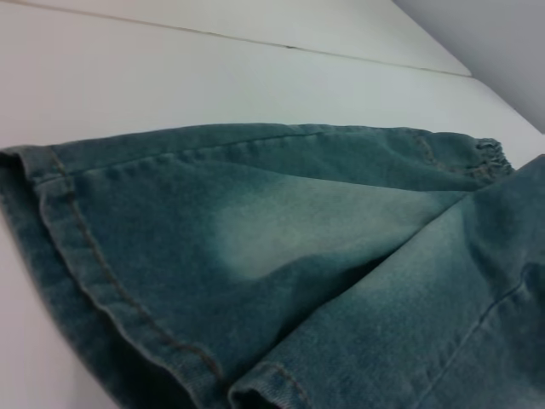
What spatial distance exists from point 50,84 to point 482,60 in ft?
2.740

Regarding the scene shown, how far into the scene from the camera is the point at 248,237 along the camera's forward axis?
29.1cm

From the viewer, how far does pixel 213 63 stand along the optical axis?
43.7cm

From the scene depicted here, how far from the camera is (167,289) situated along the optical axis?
9.52 inches

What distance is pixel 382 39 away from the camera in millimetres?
754

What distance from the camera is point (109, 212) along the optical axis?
0.258m

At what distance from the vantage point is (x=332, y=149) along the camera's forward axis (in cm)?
41.0

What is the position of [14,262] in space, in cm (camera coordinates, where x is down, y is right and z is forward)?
(2.3, -10.5, 21.7)

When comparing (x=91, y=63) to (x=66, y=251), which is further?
(x=91, y=63)

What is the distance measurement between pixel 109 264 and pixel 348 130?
0.264 metres

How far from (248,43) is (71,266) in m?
0.340

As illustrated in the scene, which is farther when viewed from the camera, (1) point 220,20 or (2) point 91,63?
(1) point 220,20

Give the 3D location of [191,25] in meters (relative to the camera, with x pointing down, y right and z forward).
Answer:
(-0.163, -0.068, 0.469)

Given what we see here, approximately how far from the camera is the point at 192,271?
10.11 inches

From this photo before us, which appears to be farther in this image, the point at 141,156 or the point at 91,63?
the point at 91,63

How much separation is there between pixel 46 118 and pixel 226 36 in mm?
247

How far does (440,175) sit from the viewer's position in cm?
45.9

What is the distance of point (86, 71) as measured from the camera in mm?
340

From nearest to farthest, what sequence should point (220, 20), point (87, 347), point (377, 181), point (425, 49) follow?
point (87, 347), point (377, 181), point (220, 20), point (425, 49)

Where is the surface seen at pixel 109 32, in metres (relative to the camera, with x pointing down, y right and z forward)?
(-0.130, -0.117, 0.389)

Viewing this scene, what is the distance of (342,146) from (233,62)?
126mm

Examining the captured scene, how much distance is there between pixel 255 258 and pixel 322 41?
409 millimetres

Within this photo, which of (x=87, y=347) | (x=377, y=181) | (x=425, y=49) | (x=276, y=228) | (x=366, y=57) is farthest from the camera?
(x=425, y=49)
